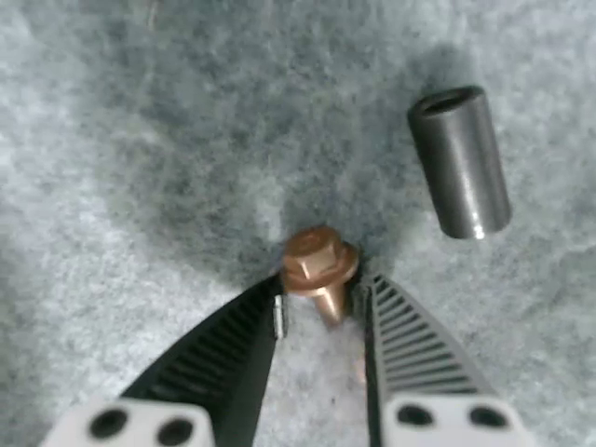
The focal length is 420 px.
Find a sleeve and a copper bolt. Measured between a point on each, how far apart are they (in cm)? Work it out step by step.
Sleeve: pixel (459, 162), depth ~ 10.4 cm
Copper bolt: pixel (318, 263), depth ~ 10.8 cm
Difference in the image plane ~ 4.3 cm
Depth difference = 10.8 - 10.4 = 0.4 cm
Total distance = sqrt(difference in the image plane**2 + depth difference**2) = sqrt(4.3**2 + 0.4**2) = 4.3 cm
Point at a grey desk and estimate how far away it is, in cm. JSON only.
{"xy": [113, 185], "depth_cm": 10.0}
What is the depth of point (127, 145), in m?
0.097
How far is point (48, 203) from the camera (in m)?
0.100
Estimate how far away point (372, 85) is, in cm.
10.0
